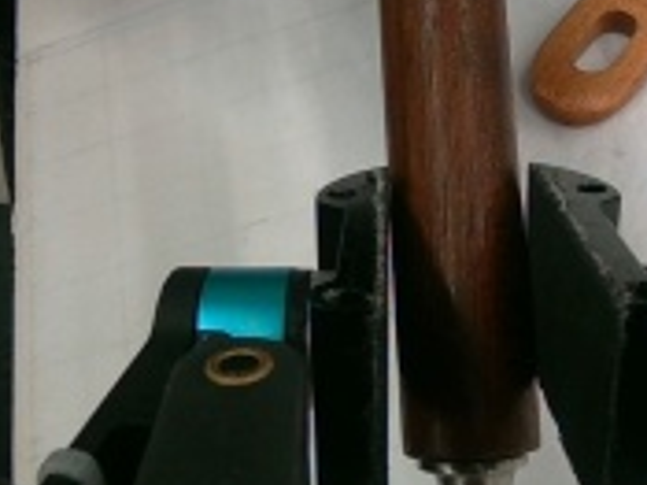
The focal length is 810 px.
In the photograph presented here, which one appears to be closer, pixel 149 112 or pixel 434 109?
pixel 434 109

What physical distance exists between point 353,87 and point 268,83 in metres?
0.02

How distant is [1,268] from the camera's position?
28.7cm

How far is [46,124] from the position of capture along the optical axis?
22.6cm

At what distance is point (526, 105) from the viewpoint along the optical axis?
0.19 m

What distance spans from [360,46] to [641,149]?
0.254 feet

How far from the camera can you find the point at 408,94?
9.3 cm

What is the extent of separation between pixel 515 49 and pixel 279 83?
0.06 m

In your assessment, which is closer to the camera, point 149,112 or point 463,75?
point 463,75

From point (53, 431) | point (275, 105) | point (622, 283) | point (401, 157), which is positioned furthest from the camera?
point (275, 105)

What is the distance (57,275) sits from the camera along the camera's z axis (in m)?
0.20

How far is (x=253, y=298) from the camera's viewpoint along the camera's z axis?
3.03 inches

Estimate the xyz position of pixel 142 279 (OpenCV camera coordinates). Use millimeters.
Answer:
(-42, 8, 193)

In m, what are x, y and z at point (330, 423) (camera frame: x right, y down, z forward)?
(0.001, 0.017, 0.076)

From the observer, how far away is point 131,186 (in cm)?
20.8

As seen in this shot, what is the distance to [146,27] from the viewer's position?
23.5 cm

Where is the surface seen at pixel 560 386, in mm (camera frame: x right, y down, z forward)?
(25, 15, 82)

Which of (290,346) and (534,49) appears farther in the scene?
(534,49)

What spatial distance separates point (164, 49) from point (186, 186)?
49mm

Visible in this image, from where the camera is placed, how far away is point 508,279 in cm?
8.6

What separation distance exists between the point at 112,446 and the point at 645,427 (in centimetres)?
4.7

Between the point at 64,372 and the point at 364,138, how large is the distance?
88 millimetres

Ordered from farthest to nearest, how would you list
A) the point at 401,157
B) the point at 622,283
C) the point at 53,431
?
1. the point at 53,431
2. the point at 401,157
3. the point at 622,283
